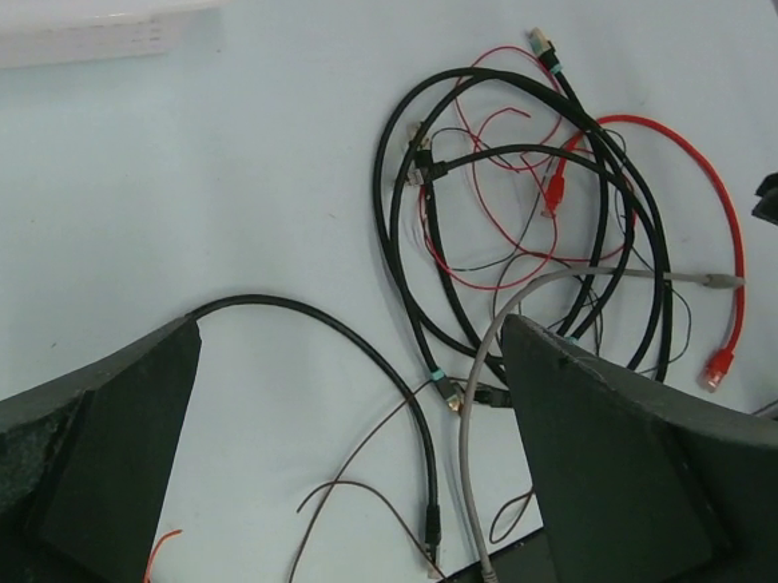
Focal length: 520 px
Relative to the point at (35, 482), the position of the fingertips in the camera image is higher.
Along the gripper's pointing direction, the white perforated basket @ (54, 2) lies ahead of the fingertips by 15.6 centimeters.
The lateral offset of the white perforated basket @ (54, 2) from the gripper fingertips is 13.2 centimeters to the left.
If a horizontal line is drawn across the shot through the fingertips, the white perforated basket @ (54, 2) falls above it.
